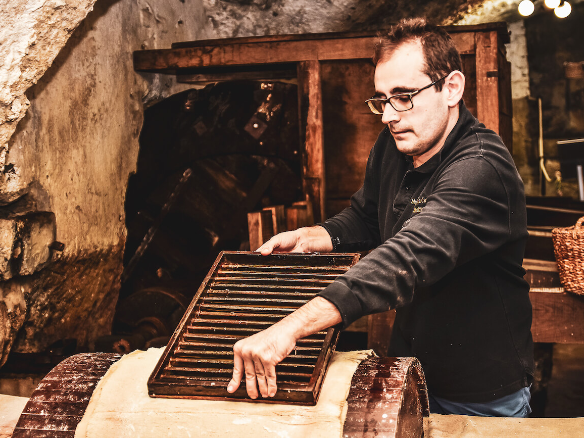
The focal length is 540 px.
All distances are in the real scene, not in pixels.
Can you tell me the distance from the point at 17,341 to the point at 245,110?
2.52 metres

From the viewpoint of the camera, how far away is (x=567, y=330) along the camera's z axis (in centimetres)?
339

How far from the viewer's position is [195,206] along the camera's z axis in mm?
4644

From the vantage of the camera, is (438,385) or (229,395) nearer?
(229,395)

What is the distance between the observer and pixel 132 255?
4.47m

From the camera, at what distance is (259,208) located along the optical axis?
4670mm

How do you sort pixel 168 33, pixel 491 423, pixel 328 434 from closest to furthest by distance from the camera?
1. pixel 328 434
2. pixel 491 423
3. pixel 168 33

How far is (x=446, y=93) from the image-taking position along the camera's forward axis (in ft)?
5.99

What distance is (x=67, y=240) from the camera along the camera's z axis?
132 inches

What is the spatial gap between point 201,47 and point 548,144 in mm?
8592

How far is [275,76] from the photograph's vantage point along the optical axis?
4425 mm

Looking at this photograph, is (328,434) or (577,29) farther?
(577,29)

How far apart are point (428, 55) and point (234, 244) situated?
306cm

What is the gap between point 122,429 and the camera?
1368 millimetres

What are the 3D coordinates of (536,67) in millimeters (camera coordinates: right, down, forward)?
(4762, -2955, 10512)

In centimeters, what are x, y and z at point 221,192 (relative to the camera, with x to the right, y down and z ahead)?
(-61, -23, 465)

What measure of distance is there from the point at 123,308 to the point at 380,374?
2.92 meters

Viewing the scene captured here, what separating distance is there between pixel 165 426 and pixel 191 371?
164 mm

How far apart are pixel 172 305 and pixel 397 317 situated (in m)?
2.15

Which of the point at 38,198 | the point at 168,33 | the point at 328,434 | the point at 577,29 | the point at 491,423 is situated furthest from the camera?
the point at 577,29

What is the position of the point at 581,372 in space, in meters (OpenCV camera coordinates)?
(2.70, 1.43, 5.03)

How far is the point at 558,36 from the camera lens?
1029 cm

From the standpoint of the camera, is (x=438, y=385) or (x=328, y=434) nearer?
(x=328, y=434)
